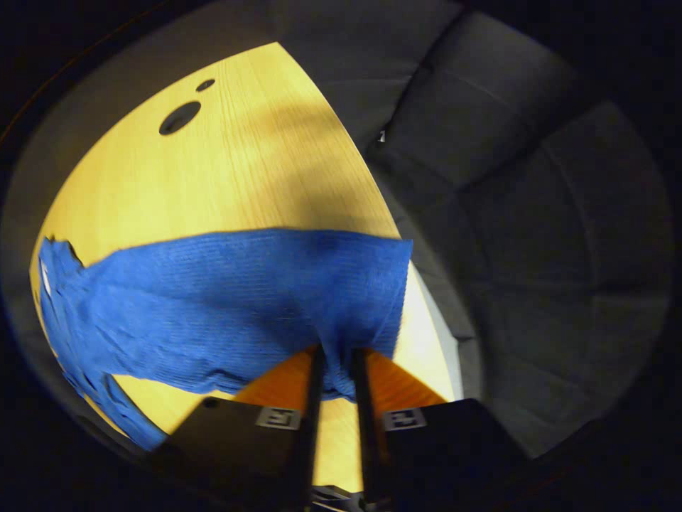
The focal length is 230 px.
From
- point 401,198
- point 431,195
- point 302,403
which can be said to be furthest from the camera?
point 401,198

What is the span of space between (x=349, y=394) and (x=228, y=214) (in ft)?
0.545

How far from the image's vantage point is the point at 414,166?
57.4cm

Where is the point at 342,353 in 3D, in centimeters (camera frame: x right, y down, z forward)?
(0.2, 7.2, 13.6)

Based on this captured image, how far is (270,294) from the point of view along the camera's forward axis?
14.1cm

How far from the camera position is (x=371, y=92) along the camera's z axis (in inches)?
13.98

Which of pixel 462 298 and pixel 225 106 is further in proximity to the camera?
pixel 462 298

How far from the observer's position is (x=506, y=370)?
0.527 m

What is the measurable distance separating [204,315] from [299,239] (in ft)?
0.313

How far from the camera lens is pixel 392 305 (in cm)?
13.8

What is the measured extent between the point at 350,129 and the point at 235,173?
0.466m

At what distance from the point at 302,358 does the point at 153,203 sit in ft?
0.643

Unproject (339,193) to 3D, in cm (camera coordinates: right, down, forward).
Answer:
(-0.1, -4.7, 14.7)

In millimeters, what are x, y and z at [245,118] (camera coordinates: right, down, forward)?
(-84, -140, 154)

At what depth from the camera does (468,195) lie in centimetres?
52.0

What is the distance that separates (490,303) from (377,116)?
2.212 feet

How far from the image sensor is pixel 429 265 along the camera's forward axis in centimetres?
73.6

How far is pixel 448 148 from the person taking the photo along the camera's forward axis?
43.4 centimetres

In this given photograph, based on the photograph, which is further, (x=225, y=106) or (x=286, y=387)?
(x=225, y=106)

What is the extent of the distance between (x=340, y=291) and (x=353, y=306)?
0.013 metres

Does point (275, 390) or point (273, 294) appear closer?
point (275, 390)

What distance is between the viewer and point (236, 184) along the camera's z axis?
149 millimetres

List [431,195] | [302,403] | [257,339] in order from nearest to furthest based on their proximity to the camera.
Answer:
[302,403] < [257,339] < [431,195]
